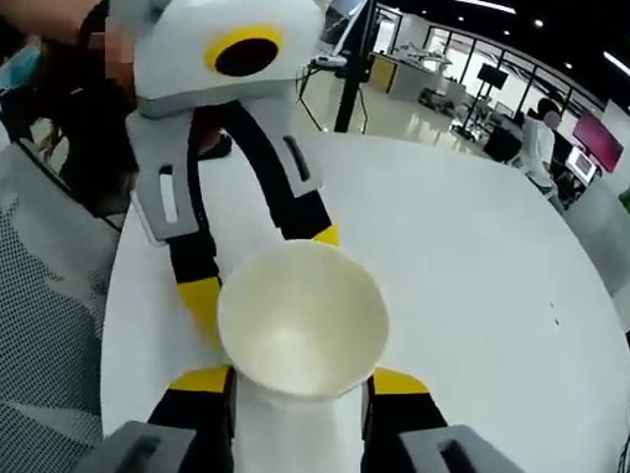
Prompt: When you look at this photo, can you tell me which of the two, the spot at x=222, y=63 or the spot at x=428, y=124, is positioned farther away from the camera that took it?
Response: The spot at x=428, y=124

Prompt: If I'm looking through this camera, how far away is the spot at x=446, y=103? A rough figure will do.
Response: Approximately 165 in

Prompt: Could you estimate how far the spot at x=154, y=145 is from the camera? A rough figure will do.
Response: Approximately 4 in

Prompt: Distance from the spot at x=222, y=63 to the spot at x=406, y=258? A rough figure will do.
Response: Approximately 11 in

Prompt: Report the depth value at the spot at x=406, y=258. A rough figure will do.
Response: Approximately 12 in

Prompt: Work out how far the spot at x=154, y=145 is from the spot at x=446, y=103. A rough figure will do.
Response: Approximately 219 in

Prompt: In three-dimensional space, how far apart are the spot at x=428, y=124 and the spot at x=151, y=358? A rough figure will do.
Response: Approximately 168 in

